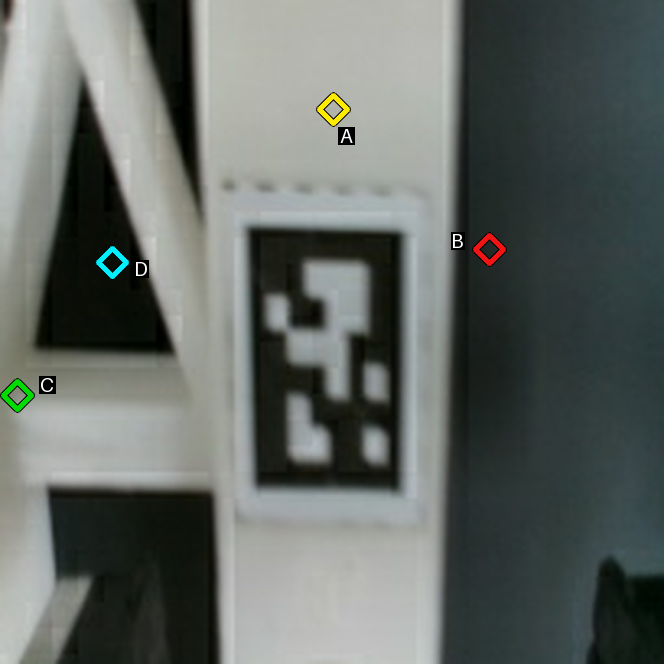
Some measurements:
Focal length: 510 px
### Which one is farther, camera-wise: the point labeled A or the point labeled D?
point labeled D

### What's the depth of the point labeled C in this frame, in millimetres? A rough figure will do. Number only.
76

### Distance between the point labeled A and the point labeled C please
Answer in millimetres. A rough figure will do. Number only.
52

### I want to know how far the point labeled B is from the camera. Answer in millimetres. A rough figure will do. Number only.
93

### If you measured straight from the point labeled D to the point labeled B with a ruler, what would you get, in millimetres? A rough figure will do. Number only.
68

